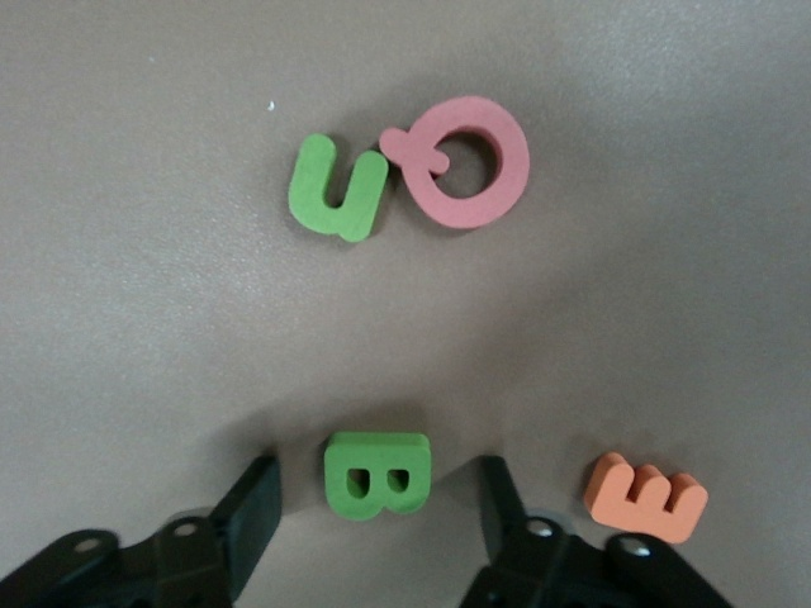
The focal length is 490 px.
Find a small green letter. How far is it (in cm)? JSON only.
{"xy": [375, 471], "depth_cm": 14.3}
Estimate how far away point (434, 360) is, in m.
0.14
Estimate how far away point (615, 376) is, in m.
0.14
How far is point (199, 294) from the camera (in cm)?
14.0
